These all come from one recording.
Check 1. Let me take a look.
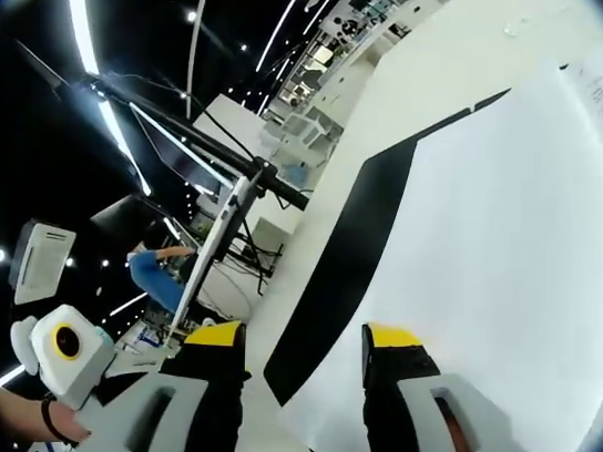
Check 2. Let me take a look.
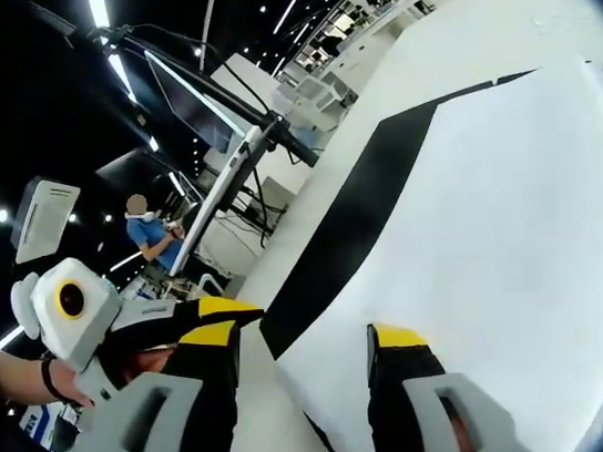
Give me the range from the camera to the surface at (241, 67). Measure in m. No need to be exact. About 3.78 metres.
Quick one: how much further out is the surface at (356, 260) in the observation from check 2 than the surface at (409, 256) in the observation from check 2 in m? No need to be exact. About 0.05 metres.
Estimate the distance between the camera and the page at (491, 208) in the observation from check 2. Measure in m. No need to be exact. About 0.10 metres.
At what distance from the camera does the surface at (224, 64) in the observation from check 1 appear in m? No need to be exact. About 3.69 metres.
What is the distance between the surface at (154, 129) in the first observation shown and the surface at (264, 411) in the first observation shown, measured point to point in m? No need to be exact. About 0.43 metres.
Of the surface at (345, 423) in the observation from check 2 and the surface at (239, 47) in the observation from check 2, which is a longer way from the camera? The surface at (239, 47) in the observation from check 2.
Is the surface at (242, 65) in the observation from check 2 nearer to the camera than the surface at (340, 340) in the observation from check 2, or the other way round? The surface at (340, 340) in the observation from check 2.
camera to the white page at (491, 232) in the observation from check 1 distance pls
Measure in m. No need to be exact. About 0.10 metres.
